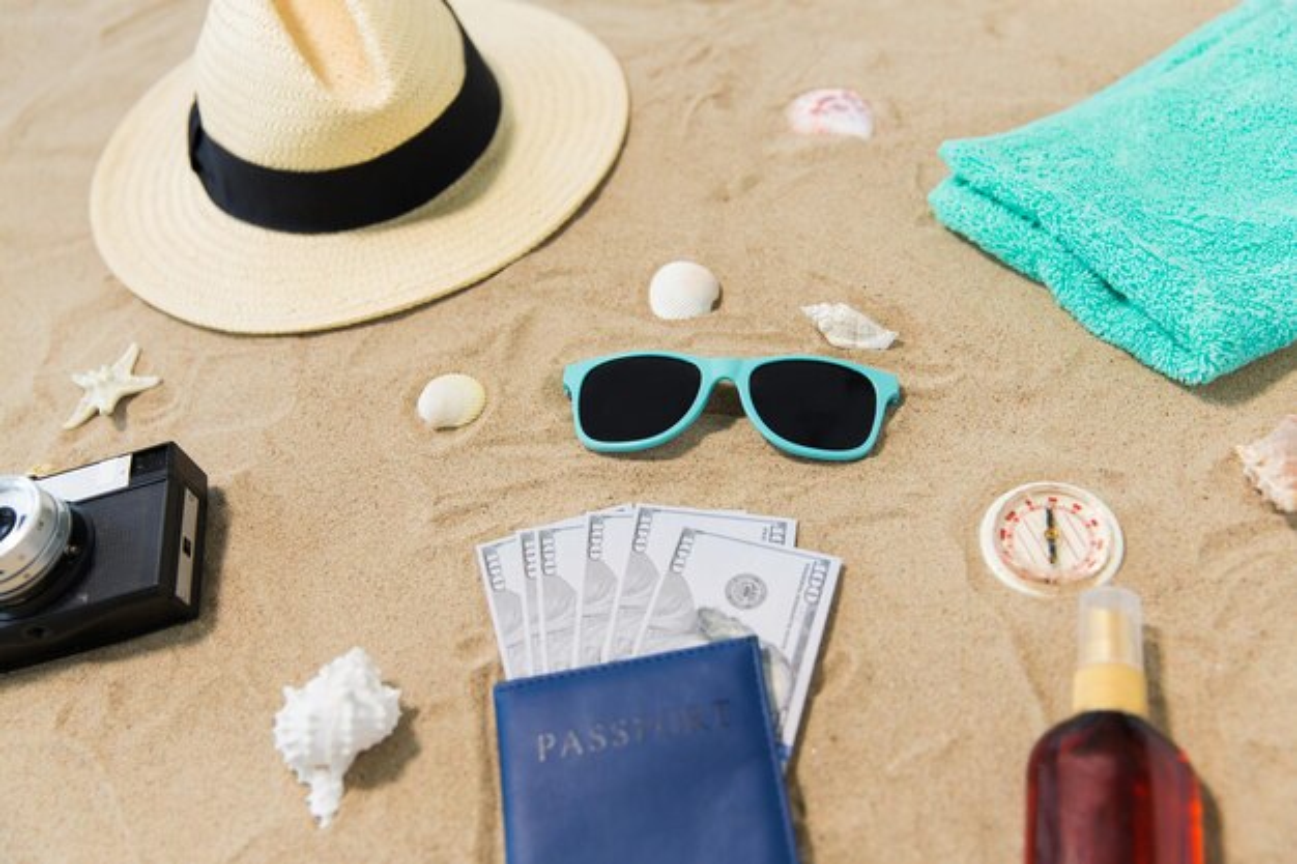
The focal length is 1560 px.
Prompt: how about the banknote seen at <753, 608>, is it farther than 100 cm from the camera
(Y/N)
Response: N

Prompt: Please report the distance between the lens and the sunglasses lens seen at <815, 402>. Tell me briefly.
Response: Measured from the camera, the sunglasses lens seen at <815, 402> is 67.6 cm away.

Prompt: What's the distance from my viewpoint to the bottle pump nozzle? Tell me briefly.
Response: From where the picture was taken, the bottle pump nozzle is about 56.9 cm away.

